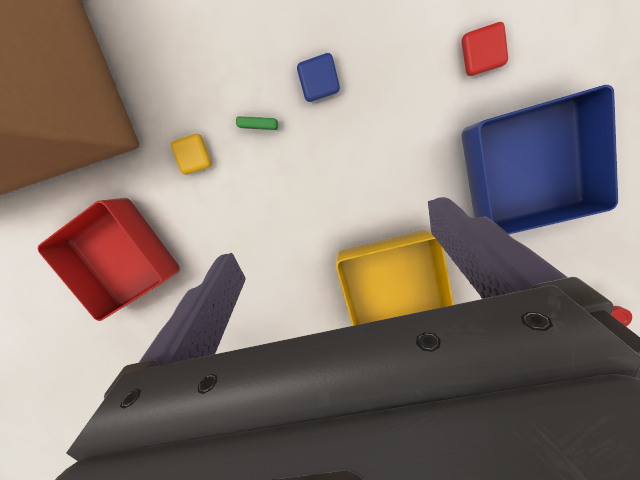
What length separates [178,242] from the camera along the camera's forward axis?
42.6cm

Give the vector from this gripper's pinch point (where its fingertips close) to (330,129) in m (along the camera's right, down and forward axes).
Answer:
(0.009, -0.152, 0.214)

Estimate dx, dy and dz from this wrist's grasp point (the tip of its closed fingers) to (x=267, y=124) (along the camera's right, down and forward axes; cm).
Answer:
(-7.5, -15.5, 20.5)

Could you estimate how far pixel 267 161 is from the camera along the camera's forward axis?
384 millimetres

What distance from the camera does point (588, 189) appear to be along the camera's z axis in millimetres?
346

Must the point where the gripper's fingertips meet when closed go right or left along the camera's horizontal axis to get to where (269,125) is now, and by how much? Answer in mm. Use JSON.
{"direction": "left", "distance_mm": 72}

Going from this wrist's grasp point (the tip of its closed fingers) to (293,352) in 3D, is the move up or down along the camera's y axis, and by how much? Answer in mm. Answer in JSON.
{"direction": "down", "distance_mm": 25}

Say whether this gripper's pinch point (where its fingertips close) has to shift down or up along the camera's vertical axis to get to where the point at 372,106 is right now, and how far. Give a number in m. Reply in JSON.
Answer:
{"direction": "up", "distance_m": 0.178}

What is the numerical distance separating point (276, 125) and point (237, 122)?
0.052m

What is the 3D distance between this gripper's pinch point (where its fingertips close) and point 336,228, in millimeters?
248

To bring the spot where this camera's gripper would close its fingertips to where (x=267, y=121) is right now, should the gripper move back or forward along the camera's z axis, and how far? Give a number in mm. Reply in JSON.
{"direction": "forward", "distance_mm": 204}

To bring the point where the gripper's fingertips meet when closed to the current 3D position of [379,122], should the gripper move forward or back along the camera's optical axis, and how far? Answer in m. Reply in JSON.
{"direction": "forward", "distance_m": 0.207}

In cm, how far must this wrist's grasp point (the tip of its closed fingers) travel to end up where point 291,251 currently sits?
26.6

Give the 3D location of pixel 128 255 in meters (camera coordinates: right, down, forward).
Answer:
(-0.309, 0.025, 0.435)

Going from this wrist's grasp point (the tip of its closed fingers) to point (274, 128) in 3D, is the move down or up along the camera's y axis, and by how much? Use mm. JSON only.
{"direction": "up", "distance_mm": 151}

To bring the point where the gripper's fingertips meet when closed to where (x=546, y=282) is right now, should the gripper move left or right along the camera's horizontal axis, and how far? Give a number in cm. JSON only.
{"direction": "right", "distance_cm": 5.6}

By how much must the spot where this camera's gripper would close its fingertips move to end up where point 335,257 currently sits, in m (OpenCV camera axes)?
(0.018, 0.025, 0.258)

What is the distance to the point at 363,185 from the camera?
0.381 meters
